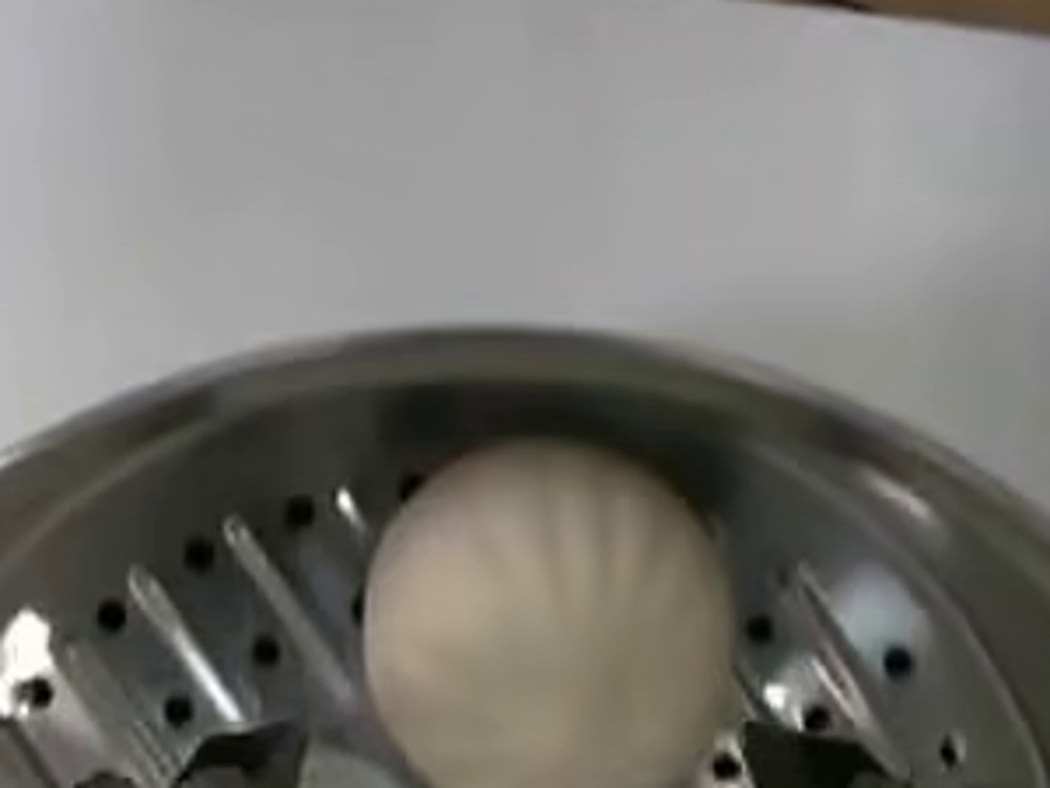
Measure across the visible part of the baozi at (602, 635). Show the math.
Physical size ≈ 7.3 cm
Edges: (362, 635), (736, 635)
Size in the image = 736 − 362 = 374 px
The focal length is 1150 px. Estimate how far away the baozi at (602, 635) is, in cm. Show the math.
Distance = focal length × physical size ÷ size in the image = 1150 × 7.3 ÷ 374 = 22.4 cm
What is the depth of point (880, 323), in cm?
40.0
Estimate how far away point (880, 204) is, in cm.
40.1
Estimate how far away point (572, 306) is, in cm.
39.4
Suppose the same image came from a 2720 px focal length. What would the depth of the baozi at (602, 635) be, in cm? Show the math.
Distance = focal length × physical size ÷ size in the image = 2720 × 7.3 ÷ 374 = 53.1 cm
